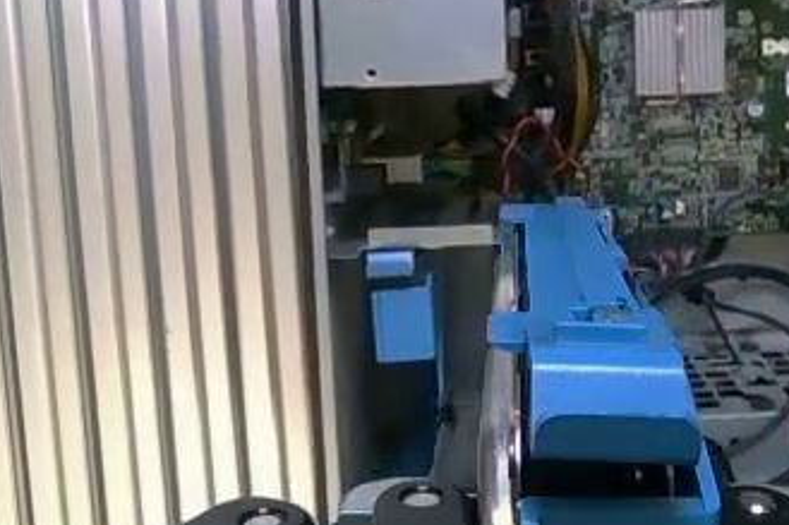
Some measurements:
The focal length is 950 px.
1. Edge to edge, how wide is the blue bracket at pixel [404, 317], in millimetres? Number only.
21
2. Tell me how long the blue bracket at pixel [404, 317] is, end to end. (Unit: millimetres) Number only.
41
